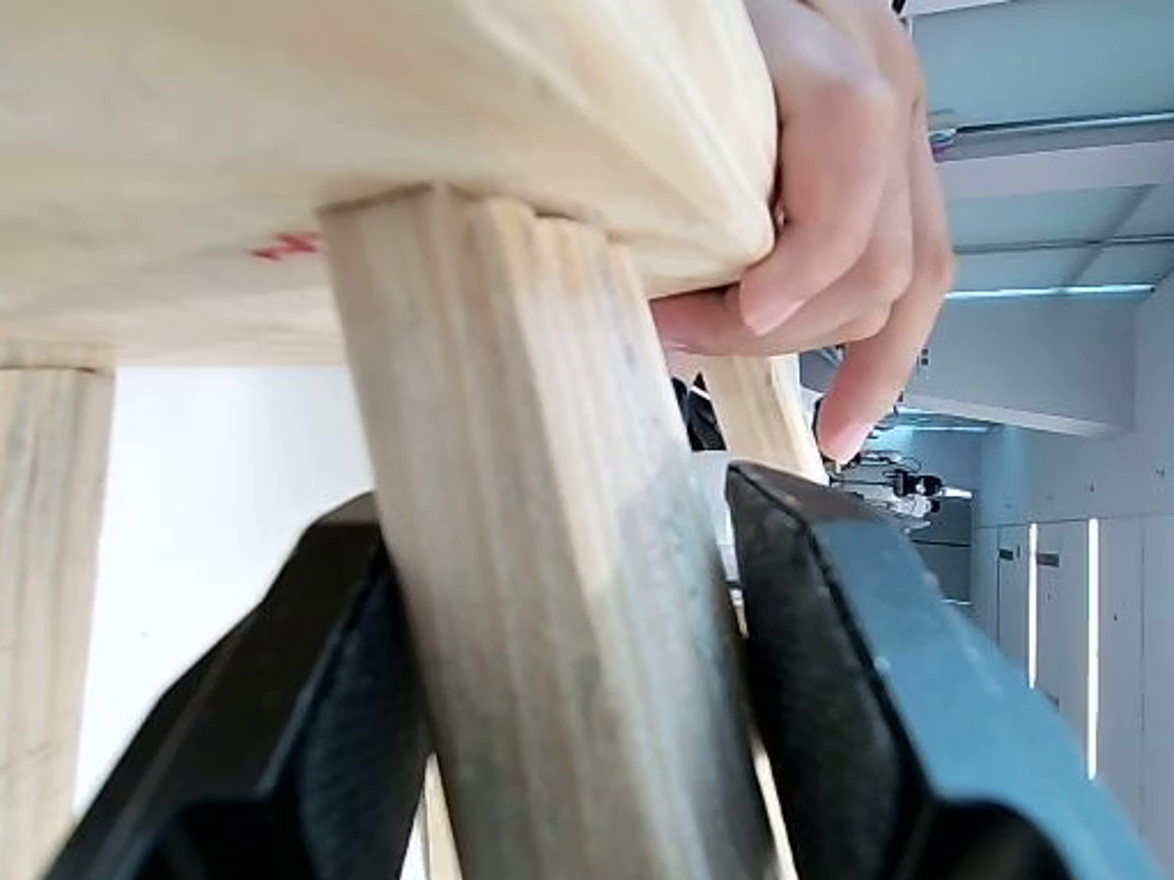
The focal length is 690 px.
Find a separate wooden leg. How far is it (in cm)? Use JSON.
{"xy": [541, 508], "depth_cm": 6.3}
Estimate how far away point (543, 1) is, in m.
0.049
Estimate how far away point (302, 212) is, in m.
0.071
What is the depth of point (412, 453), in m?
0.066
